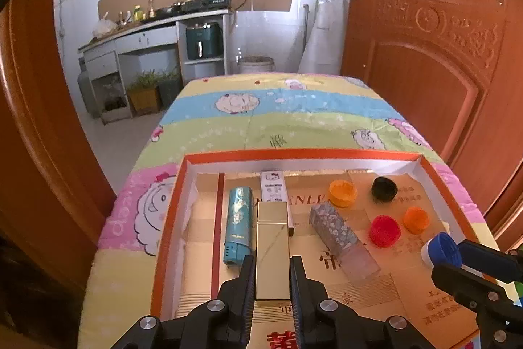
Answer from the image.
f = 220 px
- In a depth map coloured red for near and blue for far, would the gold lighter at pixel (273,249) be bluer than the teal lighter at pixel (237,230)?
A. no
B. yes
- A.
- If the gold lighter at pixel (273,249) is ranked as less distant from the camera than the teal lighter at pixel (237,230), is that ranking correct or wrong?
A. wrong
B. correct
- B.
